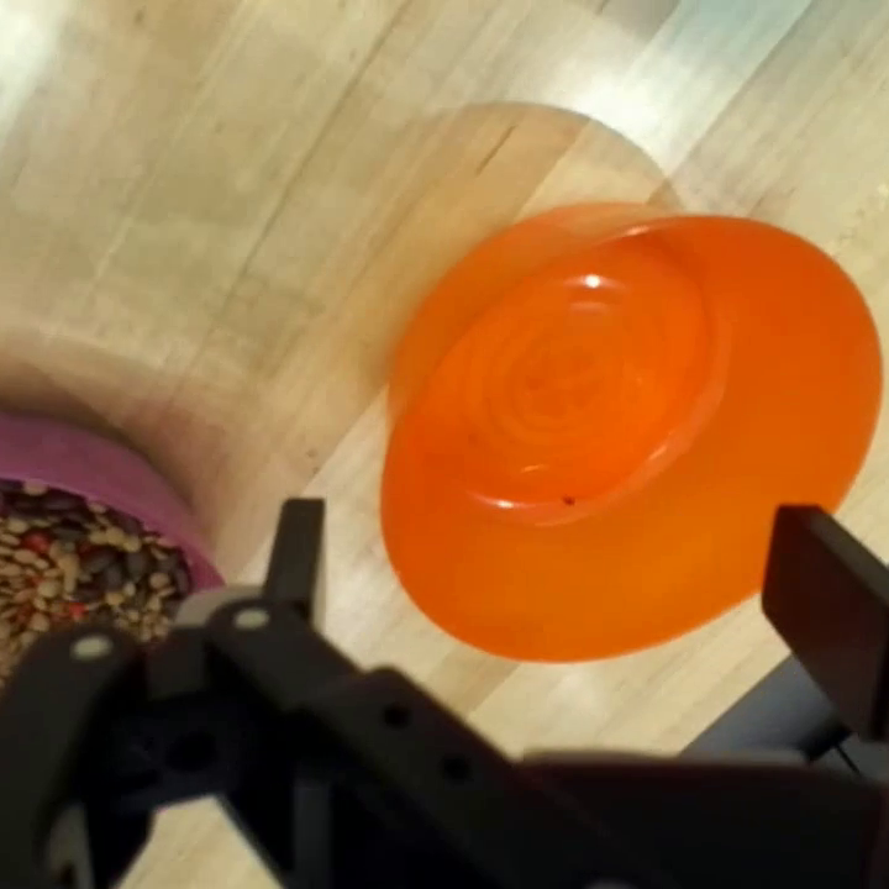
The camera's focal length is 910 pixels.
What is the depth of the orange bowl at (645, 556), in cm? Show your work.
True size ≈ 12.3 cm
Edges: (391, 415), (863, 460)
Size in the image = √((863 - 391)² + (460 - 415)²) = 474 px
Depth = focal length × true size / size in the image = 910 × 12.3 / 474 = 23.6 cm
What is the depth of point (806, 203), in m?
0.234
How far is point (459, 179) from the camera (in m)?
0.213
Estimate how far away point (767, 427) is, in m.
0.244
